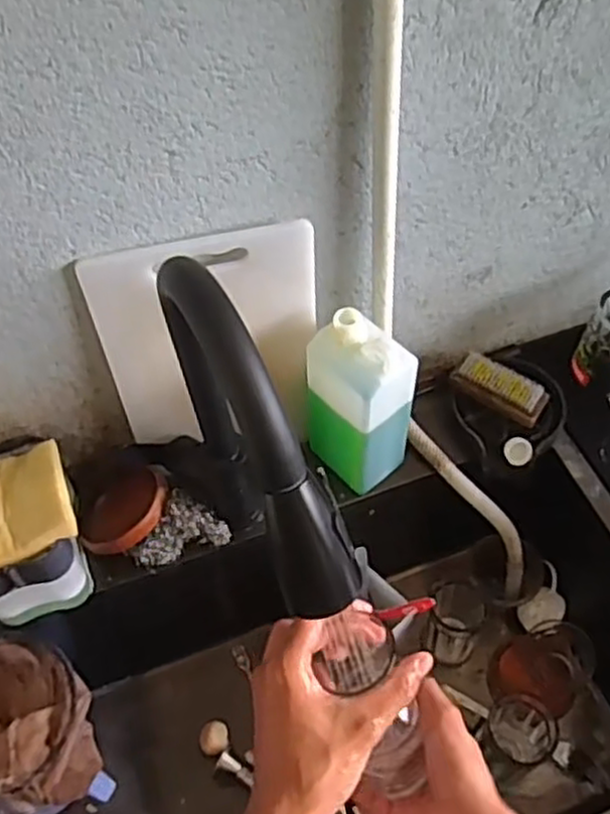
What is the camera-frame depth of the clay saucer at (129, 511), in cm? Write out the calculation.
Opposite edges: (159, 470), (94, 554)
True size across the view ≈ 10.6 cm
Size in the image = √((159 − 94)² + (554 − 470)²) = 106 px
Focal length ≈ 730 px
Distance from the camera = focal length × true size ÷ size in the image = 730 × 10.6 ÷ 106 = 73.0 cm
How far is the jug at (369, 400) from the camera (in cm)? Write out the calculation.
Opposite edges: (357, 309), (357, 495)
True size across the view ≈ 18.3 cm
Size in the image = 495 − 309 = 186 px
Distance from the camera = focal length × true size ÷ size in the image = 730 × 18.3 ÷ 186 = 71.8 cm
